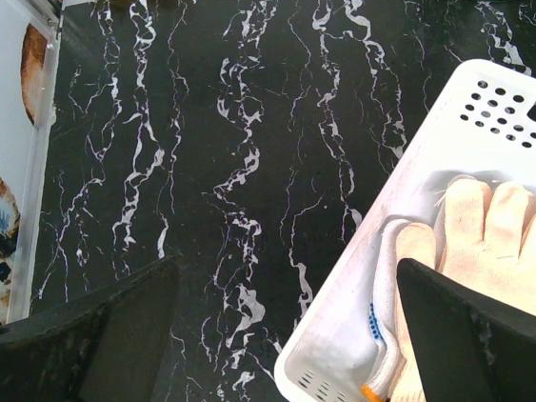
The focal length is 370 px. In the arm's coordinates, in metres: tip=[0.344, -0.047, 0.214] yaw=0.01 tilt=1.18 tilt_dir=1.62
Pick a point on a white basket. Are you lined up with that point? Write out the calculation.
White basket: pixel (326, 361)
Going straight down, the gripper lands at: (315, 306)
Offset right in the image: about 0.009 m
Offset up in the image: about -0.047 m
Image right, in the arm's axes = (cos(yaw), sin(yaw)) = (cos(0.01), sin(0.01)) = (1.000, 0.010)
Image up, in the arm's axes = (-sin(yaw), cos(yaw)) = (-0.010, 1.000)
Move = offset right * image right + offset up * image up = 0.009 * (1.000, 0.010) + (-0.047) * (-0.010, 1.000) = (0.009, -0.047) m
Goal = tip + move = (0.344, -0.047) + (0.009, -0.047) = (0.353, -0.094) m
Distance to move = sqrt(0.009^2 + (-0.047)^2) = 0.048 m
Lined up (within 0.02 m)? 0.048 >= 0.02, so no
